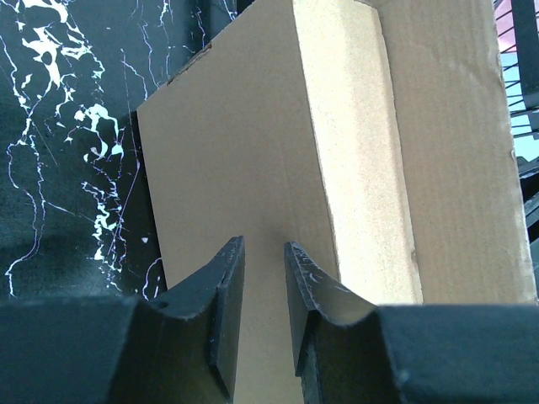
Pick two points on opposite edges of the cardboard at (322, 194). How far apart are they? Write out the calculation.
Actual size ≈ 23.5 cm
Endpoints: (156, 220), (516, 165)
Size in pixels = √((516 - 156)² + (220 - 165)²) = 364 px
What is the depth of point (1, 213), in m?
0.197
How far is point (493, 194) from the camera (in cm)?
16.0
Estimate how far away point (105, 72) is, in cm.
25.4
